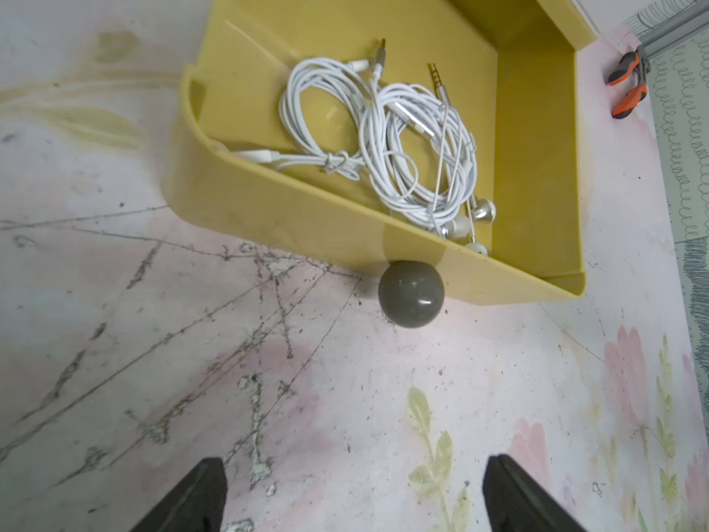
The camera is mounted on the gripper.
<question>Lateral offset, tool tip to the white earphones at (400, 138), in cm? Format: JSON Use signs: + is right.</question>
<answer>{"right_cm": 2.6}</answer>
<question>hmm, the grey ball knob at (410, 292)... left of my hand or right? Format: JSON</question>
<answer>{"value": "right"}</answer>
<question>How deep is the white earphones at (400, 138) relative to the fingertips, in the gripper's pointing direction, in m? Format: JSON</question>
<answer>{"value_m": 0.146}</answer>
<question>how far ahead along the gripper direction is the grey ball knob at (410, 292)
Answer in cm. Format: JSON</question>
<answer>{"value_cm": 5.8}</answer>
